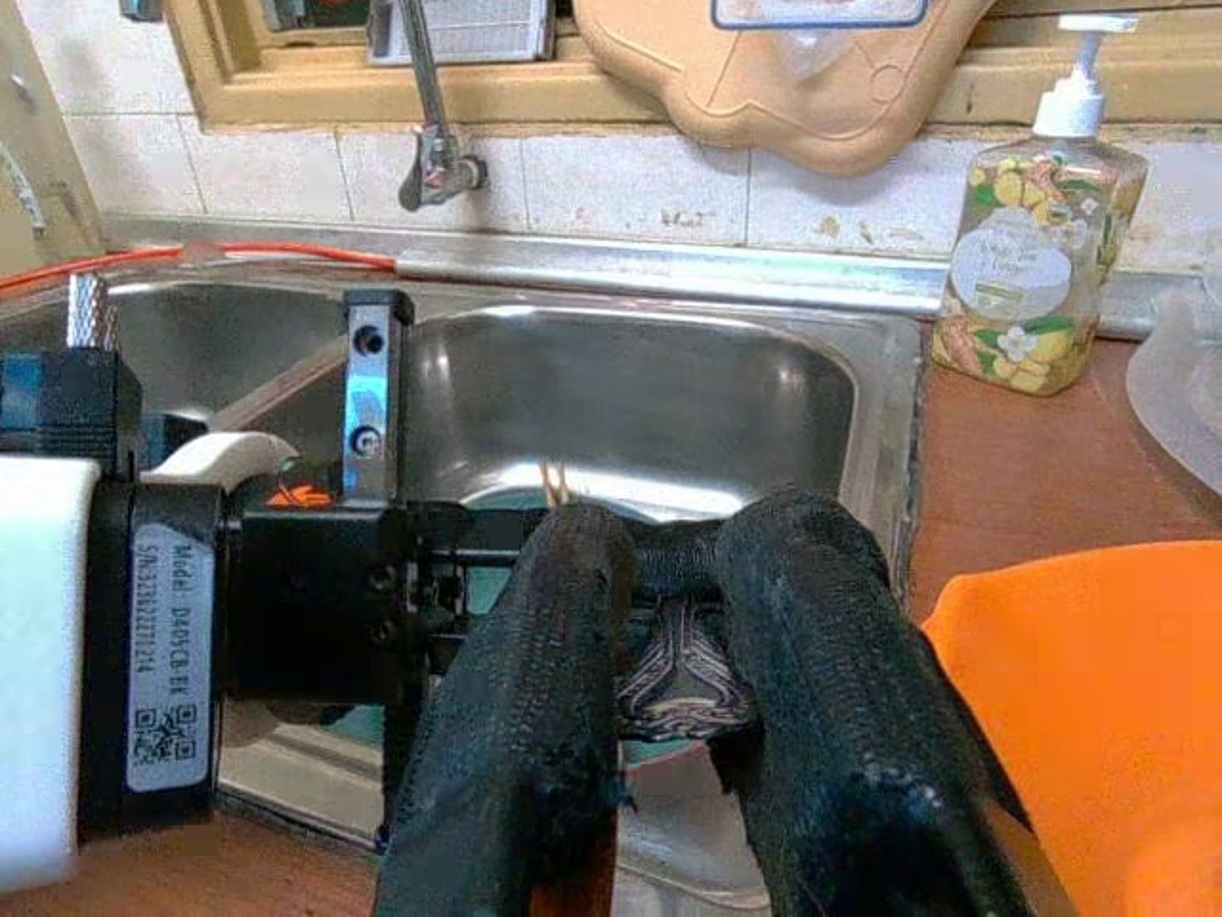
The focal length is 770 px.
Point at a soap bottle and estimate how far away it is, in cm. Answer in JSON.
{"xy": [1051, 205], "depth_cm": 38.7}
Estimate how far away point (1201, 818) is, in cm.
20.4
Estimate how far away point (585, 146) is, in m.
0.608
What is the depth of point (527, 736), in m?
0.060
